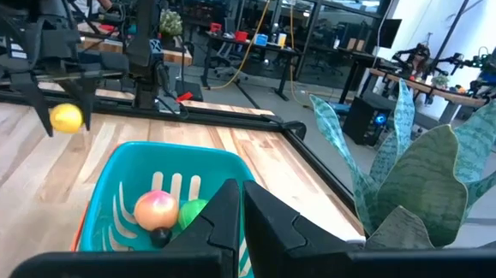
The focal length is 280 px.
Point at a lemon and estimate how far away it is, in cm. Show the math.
Position in the image: (67, 119)
Edges: (66, 103), (66, 133)
Span in pixels = 133 − 103 = 30 px
True span ≈ 4.1 cm
Distance = focal length × true span ÷ span in pixels = 280 × 4.1 ÷ 30 = 38.3 cm
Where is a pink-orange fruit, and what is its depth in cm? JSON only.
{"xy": [156, 209], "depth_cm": 39.5}
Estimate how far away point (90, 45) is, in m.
1.580
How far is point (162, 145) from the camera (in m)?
0.449
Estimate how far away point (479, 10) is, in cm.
361.4
